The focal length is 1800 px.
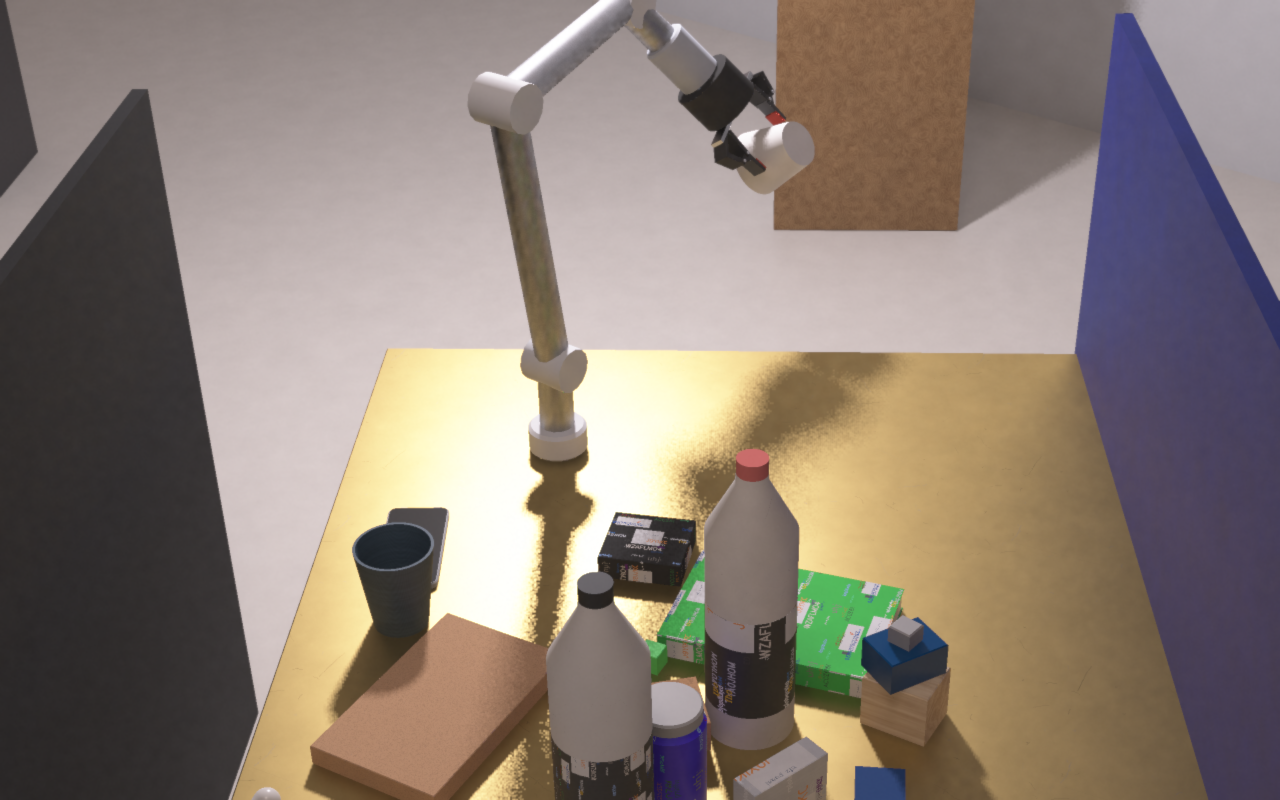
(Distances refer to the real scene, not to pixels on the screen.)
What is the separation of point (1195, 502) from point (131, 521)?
1.255m

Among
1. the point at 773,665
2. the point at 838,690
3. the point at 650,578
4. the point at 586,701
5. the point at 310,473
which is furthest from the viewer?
the point at 310,473

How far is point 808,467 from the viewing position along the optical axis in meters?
2.157

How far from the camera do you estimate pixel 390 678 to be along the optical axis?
181.2 cm

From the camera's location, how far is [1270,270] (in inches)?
155.71

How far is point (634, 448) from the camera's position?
2.201 m

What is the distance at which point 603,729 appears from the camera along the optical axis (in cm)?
149.5

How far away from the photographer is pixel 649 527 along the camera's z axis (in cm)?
201.3

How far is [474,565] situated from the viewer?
2.007 meters

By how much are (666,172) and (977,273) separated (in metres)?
0.883

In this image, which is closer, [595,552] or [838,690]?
[838,690]

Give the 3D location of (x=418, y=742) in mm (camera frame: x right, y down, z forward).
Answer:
(-213, 329, 1731)

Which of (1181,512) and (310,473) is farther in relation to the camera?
(310,473)

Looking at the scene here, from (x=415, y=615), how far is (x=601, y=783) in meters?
0.429

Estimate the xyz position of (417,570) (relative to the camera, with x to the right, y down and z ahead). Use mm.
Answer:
(-229, 176, 1855)

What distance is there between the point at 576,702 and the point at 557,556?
54.1 centimetres

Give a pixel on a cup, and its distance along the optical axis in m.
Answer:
(777, 154), 2.360 m

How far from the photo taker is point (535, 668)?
182.0cm
